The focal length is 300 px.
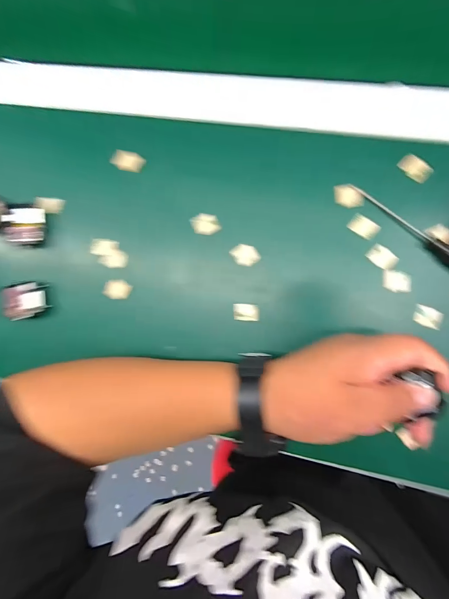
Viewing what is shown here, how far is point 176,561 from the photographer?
0.188 m

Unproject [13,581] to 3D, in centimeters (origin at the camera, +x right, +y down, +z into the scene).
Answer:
(-10.2, 13.9, 14.9)

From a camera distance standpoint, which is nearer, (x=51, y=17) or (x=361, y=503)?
(x=361, y=503)

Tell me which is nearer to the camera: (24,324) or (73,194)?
(24,324)

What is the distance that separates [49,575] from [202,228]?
26.4 centimetres

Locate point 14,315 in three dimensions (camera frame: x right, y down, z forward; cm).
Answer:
(-21.4, 2.0, 33.1)

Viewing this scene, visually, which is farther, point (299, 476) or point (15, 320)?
point (299, 476)

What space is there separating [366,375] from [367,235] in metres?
0.135

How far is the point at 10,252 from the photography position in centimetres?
33.7

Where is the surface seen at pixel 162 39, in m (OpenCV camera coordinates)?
(-0.128, -0.558, 0.699)

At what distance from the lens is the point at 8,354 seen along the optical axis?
33.7cm

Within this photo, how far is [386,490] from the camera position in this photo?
1.195 feet

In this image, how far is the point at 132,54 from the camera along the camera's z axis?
68.7cm

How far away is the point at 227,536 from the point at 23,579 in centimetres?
12.2

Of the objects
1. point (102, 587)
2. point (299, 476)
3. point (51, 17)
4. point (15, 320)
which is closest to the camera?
point (102, 587)

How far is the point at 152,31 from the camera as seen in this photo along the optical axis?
0.687 meters

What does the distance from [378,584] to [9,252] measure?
0.455 m

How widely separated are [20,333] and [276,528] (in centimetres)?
30.9

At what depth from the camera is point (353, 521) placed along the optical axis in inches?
14.63

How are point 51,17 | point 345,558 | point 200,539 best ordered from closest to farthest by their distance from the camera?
1. point 200,539
2. point 345,558
3. point 51,17

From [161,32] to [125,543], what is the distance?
887 millimetres

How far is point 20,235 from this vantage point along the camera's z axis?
33.2 cm

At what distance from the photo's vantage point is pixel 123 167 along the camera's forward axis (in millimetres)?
317
